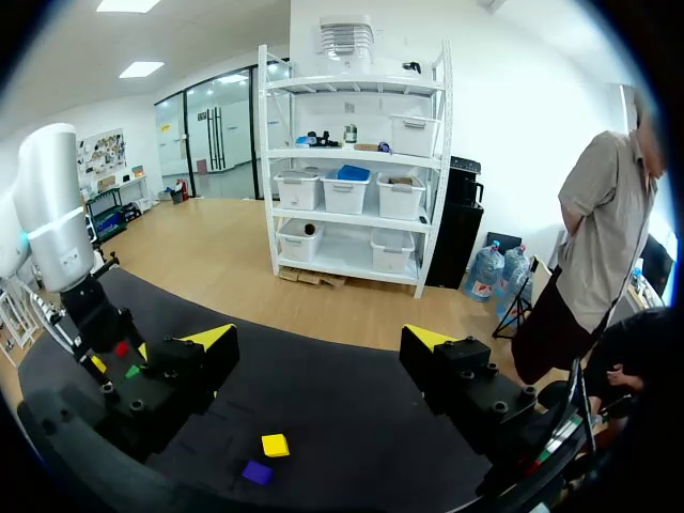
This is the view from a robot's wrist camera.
The spot at [506, 328] is how far from the camera? Write numbers in words.
One hundred sixteen centimetres.
Find the distance between the spot at [417, 280] and the camera. Write numbers in words.
One hundred fifty-two centimetres.
how far apart the spot at [191, 160] and the spot at [506, 328]
Write numbers in words.
Four hundred ninety-seven centimetres.
From where this photo was taken, how far away is the spot at [483, 316]? Write numbers in words.
One hundred thirty-one centimetres.
From where this photo was taken, how far away is the spot at [258, 314]? Write numbers in words.
One hundred forty-three centimetres.
